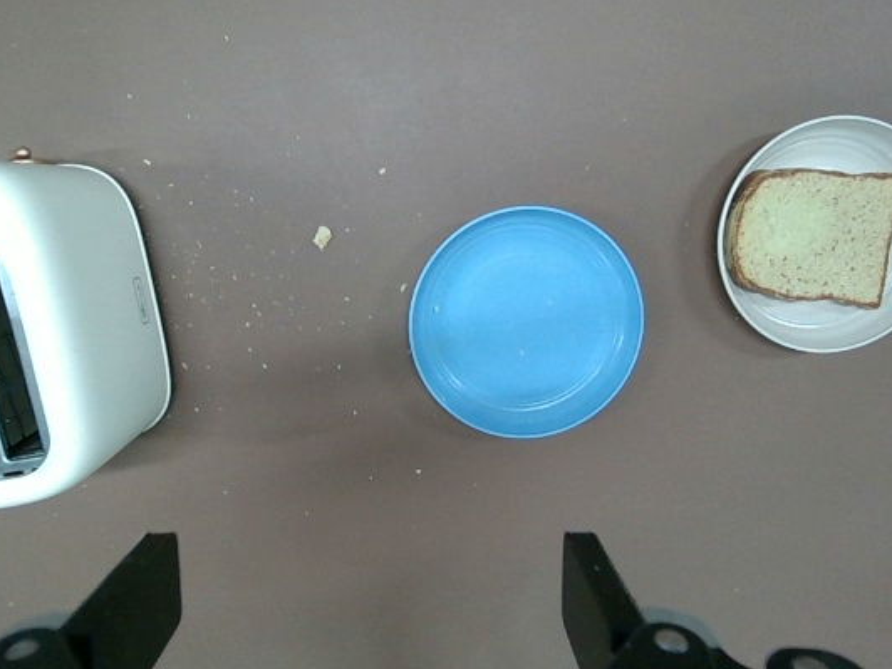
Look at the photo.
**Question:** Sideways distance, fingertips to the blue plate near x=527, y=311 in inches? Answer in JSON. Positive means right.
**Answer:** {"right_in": 4.2}

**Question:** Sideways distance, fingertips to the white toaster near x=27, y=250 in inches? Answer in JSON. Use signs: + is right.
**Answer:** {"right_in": -8.9}

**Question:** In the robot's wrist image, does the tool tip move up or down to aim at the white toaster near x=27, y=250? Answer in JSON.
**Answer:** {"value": "up"}

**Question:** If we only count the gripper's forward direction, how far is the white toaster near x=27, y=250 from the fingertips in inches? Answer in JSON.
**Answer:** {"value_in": 9.3}

